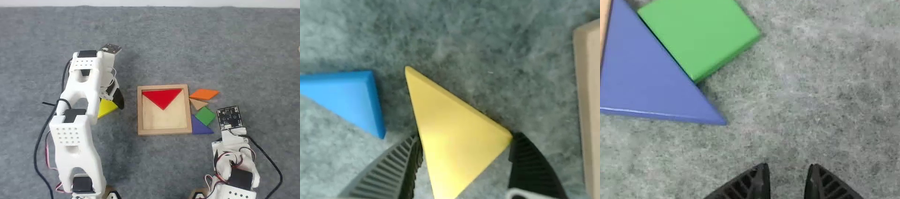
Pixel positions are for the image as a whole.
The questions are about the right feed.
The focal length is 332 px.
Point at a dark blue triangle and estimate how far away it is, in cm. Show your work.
Location: (640, 74)
Edge pixels: (605, 113), (671, 57)
Size in the image = √((671 - 605)² + (113 - 57)²) = 87 px
Actual size ≈ 3.2 cm
Depth = focal length · actual size / size in the image = 332 · 3.2 / 87 = 12.2 cm
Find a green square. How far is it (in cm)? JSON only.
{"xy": [697, 21], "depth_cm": 13.7}
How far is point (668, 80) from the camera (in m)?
0.13
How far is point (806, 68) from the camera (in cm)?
15.5
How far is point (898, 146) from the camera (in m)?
0.16
